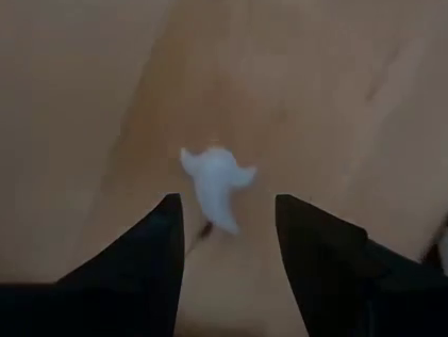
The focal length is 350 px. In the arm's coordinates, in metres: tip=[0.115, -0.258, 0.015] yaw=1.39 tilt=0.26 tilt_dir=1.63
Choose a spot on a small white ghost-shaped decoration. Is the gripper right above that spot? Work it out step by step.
Small white ghost-shaped decoration: pixel (216, 183)
Where the gripper would land: (217, 183)
Error right in the picture ≈ 0.000 m
Error up in the picture ≈ -0.001 m
Picture right, in the arm's axes = (cos(yaw), sin(yaw)) = (cos(1.39), sin(1.39)) = (0.180, 0.984)
Picture up, in the arm's axes = (-sin(yaw), cos(yaw)) = (-0.984, 0.180)
Move = error right · picture right + error up · picture up = 0.000 · (0.180, 0.984) + (-0.001) · (-0.984, 0.180) = (0.001, 0.000) m
New position = tip + move = (0.115, -0.258) + (0.001, 0.000) = (0.116, -0.258) m
Length of the move = √(0.001² + 0.000²) = 0.001 m
Lined up (within 0.02 m)? 0.001 < 0.02, so yes
